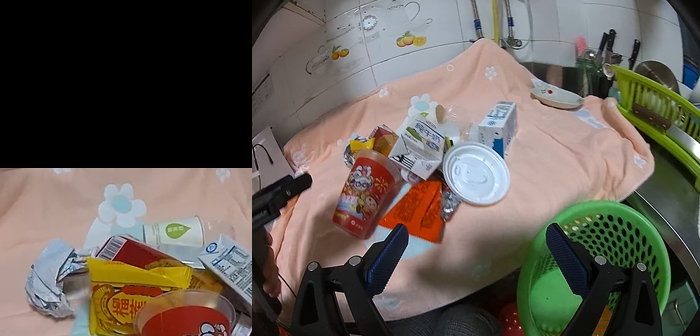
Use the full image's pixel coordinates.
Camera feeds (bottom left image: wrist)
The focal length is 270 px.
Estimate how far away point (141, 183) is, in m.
0.521
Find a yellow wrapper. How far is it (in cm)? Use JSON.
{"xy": [128, 294], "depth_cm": 24.1}
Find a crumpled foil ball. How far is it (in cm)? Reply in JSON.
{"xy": [52, 281], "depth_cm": 25.0}
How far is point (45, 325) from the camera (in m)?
0.284
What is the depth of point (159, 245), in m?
0.370
